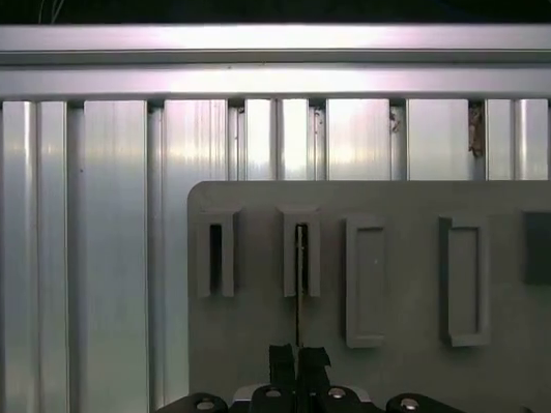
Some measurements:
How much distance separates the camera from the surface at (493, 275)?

197 millimetres or so.

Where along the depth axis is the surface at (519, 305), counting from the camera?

Estimated at 197 millimetres.

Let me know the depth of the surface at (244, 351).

I'd say 195 millimetres.

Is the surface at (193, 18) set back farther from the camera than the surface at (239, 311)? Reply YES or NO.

YES

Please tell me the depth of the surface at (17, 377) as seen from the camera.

I'd say 199 millimetres.

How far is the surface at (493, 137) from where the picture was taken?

It's 204 millimetres away.

